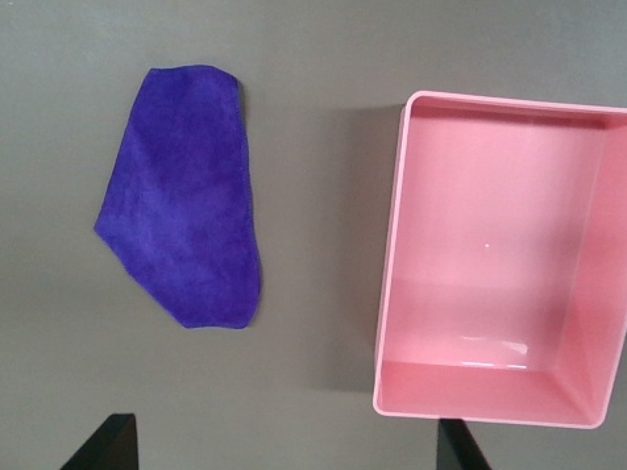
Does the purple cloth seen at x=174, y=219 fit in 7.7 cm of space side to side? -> No.
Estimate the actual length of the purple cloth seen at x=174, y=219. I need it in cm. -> 28.8 cm.
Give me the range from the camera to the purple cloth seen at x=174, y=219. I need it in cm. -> 56.1 cm.
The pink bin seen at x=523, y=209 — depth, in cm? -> 56.1 cm.
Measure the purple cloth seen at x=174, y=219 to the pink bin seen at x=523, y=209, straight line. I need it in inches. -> 15.1 in.
